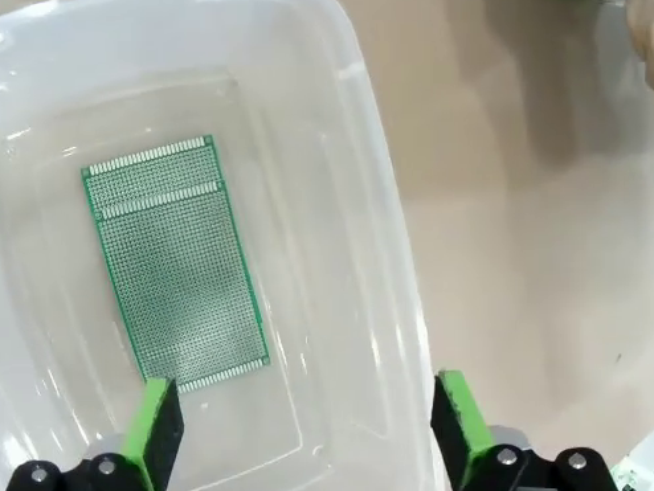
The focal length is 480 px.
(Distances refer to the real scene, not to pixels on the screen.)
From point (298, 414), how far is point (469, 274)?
0.552ft

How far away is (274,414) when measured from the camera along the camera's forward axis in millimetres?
308

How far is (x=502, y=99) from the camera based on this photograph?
1.189 feet

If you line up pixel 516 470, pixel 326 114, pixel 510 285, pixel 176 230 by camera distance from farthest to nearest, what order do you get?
pixel 510 285, pixel 176 230, pixel 326 114, pixel 516 470

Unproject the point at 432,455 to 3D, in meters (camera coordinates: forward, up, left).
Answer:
(0.251, -0.120, -0.061)

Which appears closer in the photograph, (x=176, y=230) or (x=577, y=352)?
(x=176, y=230)

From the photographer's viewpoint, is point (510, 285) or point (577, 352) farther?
point (577, 352)

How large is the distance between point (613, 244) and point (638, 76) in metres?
0.21

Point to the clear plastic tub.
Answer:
[379, 178]

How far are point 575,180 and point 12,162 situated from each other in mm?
453

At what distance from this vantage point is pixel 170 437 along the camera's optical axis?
4.96 inches

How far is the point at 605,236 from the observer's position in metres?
0.44

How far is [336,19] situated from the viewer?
18.6cm

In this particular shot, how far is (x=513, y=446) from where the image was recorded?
10.4 cm

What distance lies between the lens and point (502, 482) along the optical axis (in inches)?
3.68

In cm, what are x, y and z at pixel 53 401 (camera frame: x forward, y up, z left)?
(24.7, -9.6, 16.5)

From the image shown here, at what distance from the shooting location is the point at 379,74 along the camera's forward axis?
31.4 cm

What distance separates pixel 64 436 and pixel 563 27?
1.748ft
